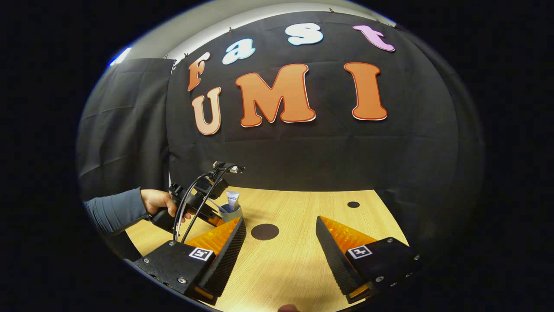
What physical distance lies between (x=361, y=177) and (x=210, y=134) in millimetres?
832

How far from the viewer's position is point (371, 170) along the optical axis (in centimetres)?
50.0

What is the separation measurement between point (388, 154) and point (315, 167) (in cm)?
33.7

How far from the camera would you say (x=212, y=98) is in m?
0.65

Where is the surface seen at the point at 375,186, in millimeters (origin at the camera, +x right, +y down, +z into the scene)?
(448, 136, 514)

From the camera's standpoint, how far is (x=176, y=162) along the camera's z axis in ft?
2.70

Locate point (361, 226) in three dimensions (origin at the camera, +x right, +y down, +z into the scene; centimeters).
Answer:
(25.9, 23.6, 32.8)

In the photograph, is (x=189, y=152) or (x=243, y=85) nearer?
(x=243, y=85)

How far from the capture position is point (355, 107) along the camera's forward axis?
0.43 metres

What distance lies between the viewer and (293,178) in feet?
2.12

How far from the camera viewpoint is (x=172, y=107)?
72.6 cm

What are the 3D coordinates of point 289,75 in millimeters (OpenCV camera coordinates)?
(45, -398, 472)

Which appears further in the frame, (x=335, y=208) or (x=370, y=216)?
(x=335, y=208)

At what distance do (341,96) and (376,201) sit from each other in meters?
0.49

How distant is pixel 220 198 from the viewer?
625mm

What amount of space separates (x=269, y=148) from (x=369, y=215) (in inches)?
20.55

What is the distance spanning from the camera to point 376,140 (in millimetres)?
445

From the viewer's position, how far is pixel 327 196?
568 mm

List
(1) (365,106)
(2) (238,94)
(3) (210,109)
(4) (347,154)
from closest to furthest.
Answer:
(1) (365,106) → (4) (347,154) → (2) (238,94) → (3) (210,109)

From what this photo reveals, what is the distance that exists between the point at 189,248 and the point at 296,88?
1.955ft

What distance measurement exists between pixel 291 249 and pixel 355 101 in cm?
59.0

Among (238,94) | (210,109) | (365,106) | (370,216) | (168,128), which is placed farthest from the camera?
(168,128)

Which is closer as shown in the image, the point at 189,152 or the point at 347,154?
the point at 347,154
